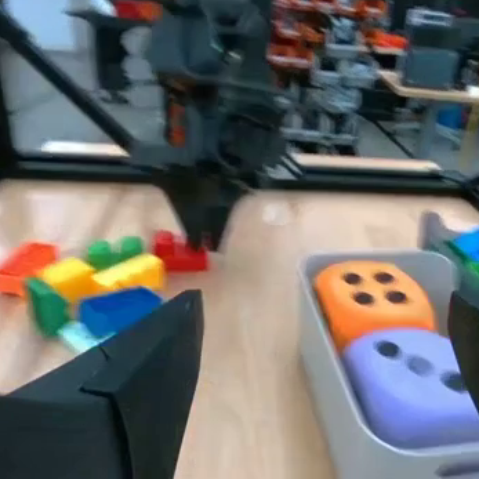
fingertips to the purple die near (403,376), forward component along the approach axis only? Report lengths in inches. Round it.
~5 in
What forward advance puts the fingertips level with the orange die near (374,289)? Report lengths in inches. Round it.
~8 in
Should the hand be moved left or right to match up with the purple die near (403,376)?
right
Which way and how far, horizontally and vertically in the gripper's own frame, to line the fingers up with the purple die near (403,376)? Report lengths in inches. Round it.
2 in right, 4 in down
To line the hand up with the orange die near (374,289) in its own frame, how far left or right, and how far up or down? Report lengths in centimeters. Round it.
5 cm right, 10 cm down
